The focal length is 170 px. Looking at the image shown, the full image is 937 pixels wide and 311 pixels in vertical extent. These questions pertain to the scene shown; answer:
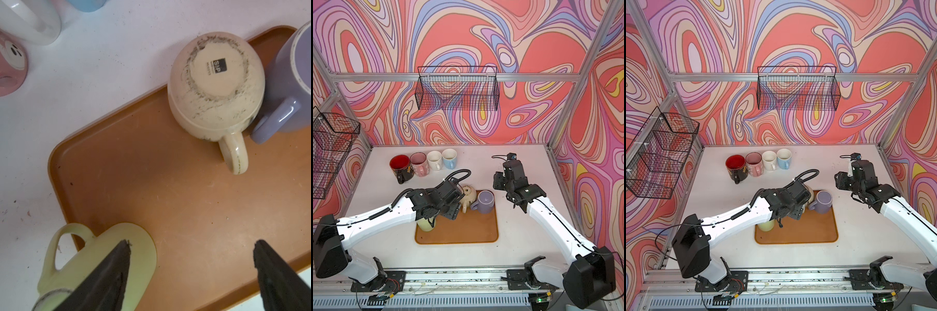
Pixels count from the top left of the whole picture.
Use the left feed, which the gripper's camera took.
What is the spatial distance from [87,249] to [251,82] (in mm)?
216

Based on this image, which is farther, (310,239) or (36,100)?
(36,100)

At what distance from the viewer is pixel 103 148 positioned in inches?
10.24

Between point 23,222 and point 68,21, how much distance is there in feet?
0.92

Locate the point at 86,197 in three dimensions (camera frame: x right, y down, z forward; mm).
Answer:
(-90, 53, 263)

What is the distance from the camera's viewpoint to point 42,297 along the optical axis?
15.3 cm

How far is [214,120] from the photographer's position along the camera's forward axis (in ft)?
0.49

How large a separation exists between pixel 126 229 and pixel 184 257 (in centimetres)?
8.1

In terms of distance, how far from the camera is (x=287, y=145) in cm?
19.5

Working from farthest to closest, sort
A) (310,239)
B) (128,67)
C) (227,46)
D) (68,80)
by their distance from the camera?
(68,80) → (128,67) → (310,239) → (227,46)

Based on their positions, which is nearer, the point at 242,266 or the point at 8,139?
the point at 242,266

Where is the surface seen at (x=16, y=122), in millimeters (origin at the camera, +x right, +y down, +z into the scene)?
(-196, -45, 301)

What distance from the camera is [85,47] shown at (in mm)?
279

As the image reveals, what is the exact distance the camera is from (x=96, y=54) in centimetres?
27.4

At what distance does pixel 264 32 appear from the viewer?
0.20 metres

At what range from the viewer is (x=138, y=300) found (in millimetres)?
177

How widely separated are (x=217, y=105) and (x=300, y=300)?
12.6 centimetres
